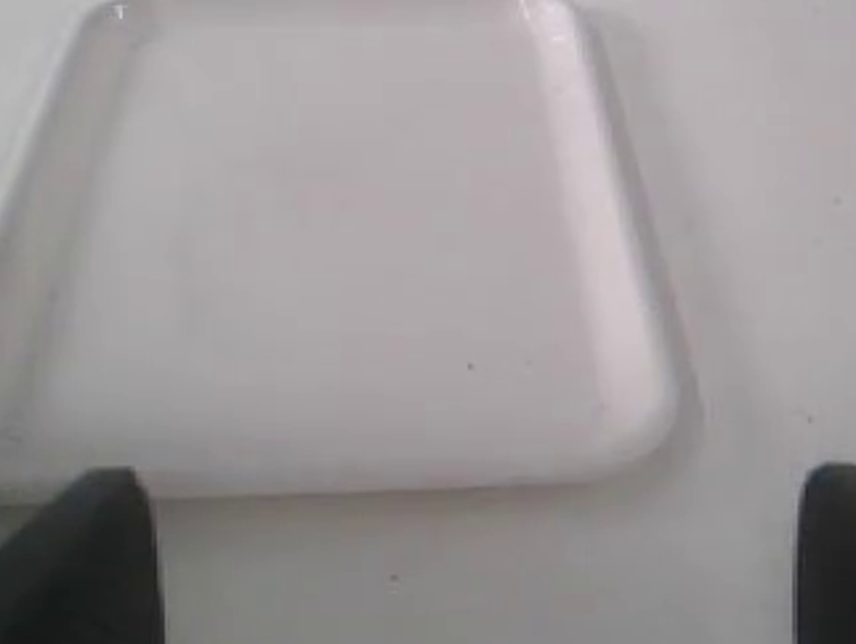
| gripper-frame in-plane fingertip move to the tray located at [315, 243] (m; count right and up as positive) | (-0.044, -0.073) |
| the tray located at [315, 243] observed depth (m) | 0.398 |
